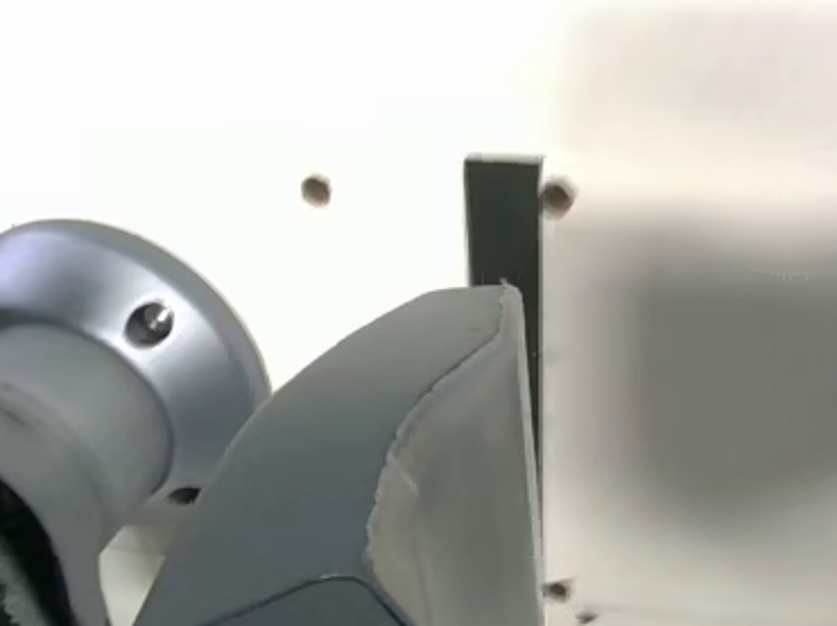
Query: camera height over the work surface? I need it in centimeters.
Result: 21.7cm
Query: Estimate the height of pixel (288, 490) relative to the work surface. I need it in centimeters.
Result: 15.4cm
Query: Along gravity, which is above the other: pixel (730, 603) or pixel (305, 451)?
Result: pixel (305, 451)
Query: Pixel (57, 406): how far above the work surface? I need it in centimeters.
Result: 4.9cm
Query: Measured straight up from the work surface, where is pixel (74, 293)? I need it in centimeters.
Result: 1.8cm
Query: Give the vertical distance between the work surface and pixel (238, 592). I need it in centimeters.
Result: 16.6cm
